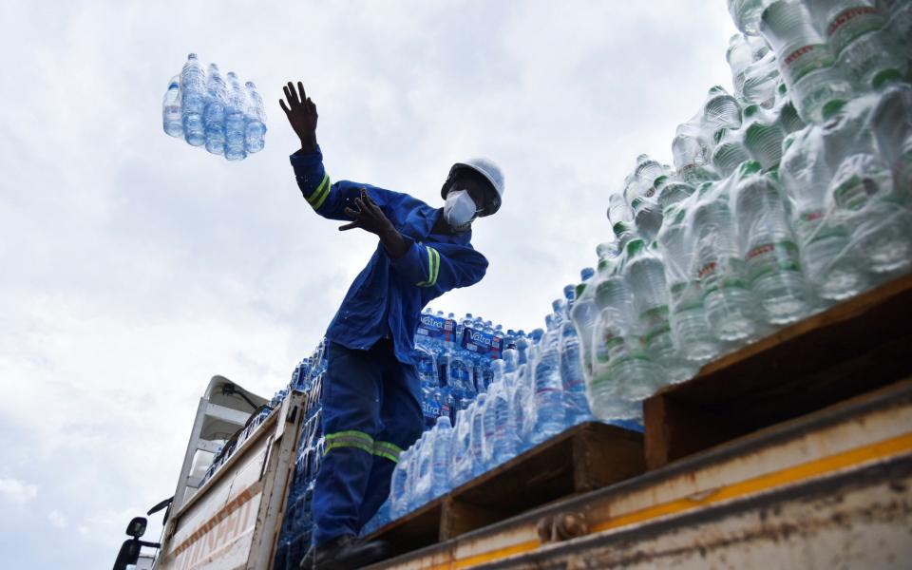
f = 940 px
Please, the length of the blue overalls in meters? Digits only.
1.31

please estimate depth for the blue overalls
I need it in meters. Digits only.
3.63

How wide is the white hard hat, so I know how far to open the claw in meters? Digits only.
0.25

